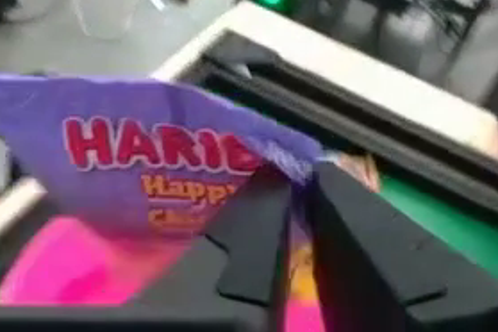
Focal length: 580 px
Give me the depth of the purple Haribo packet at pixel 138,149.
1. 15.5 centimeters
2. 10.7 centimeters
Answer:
2
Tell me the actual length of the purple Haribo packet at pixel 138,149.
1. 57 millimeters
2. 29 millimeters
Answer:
1
